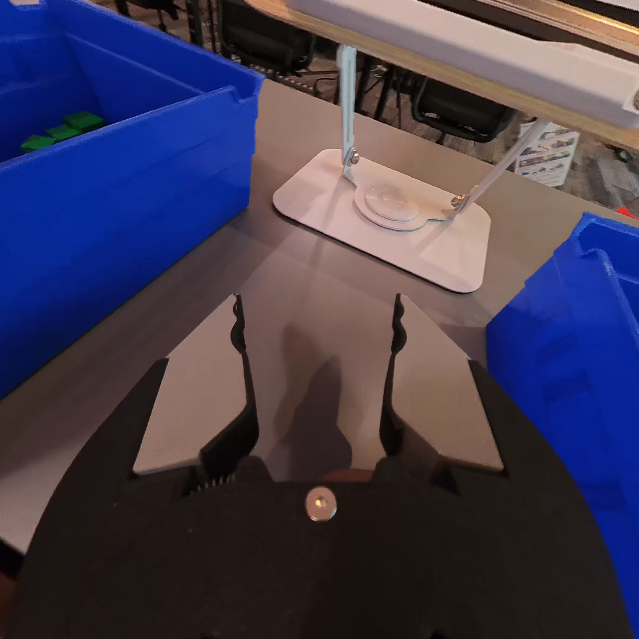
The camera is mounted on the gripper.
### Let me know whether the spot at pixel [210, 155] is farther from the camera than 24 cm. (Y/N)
N

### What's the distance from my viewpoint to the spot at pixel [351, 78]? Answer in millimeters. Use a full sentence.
In this image, the depth of the spot at pixel [351, 78] is roughly 220 mm.

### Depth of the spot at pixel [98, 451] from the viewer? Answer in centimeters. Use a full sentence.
Along the camera's viewing axis, the spot at pixel [98, 451] is 6.2 cm out.

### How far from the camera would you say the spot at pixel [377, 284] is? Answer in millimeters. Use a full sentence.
The spot at pixel [377, 284] lies at roughly 239 mm from the camera.

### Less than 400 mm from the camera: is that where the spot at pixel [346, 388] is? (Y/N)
Y

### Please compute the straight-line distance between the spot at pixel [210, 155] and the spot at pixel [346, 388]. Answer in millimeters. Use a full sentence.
Measured point to point, the spot at pixel [210, 155] and the spot at pixel [346, 388] are 185 mm apart.

